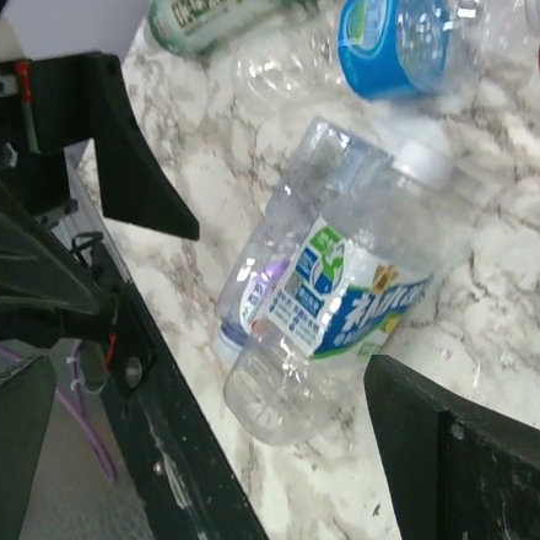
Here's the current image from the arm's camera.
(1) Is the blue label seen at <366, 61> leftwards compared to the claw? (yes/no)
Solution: no
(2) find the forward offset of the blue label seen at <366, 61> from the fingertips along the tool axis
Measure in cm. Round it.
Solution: 22
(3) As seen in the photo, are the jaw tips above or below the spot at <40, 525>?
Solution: above
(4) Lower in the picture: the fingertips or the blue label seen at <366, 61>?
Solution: the fingertips
